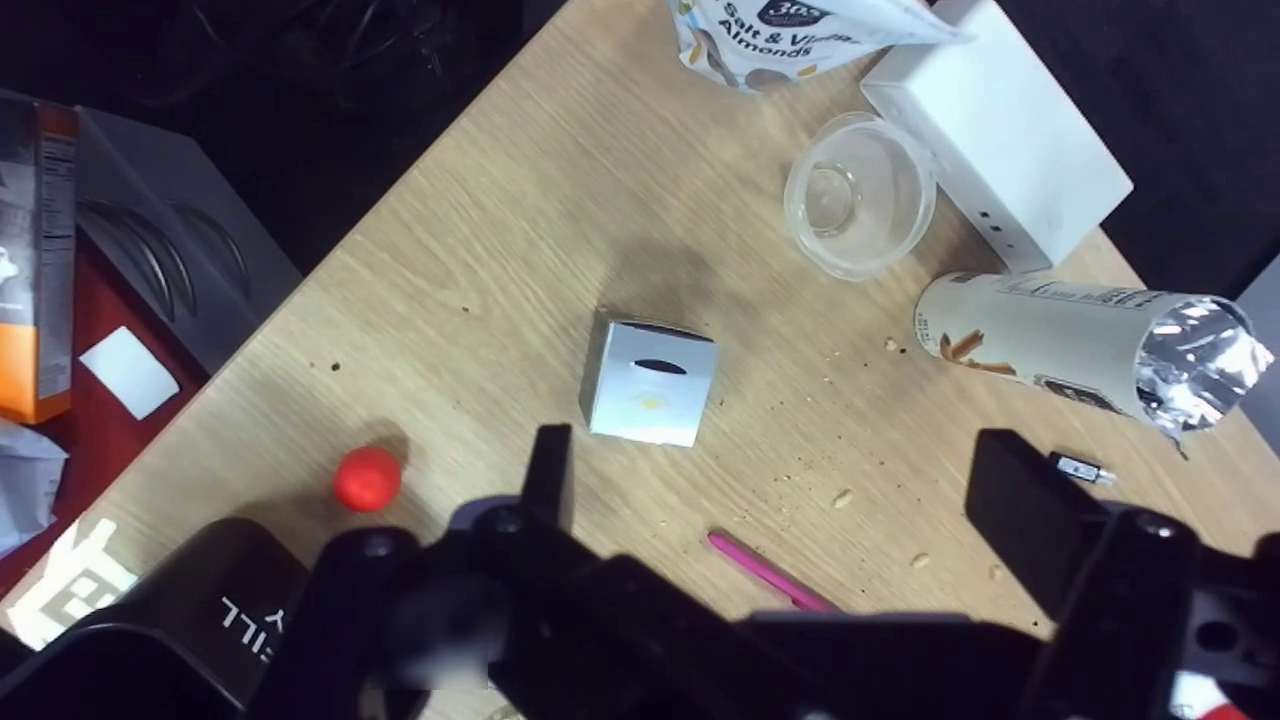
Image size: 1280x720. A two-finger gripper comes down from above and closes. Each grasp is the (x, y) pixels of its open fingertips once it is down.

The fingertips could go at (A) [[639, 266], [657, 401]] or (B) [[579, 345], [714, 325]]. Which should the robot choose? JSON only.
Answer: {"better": "B", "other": "finger_hits_object"}

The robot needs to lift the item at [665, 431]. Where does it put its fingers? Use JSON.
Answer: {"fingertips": [[619, 440], [668, 310]]}

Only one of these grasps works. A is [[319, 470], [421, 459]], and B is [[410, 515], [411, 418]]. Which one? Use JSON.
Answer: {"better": "A", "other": "slips"}

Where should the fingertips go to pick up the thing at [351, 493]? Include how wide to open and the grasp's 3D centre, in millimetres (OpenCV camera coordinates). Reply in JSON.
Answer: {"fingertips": [[328, 451], [415, 487]], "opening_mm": 60, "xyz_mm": [-175, 70, 483]}

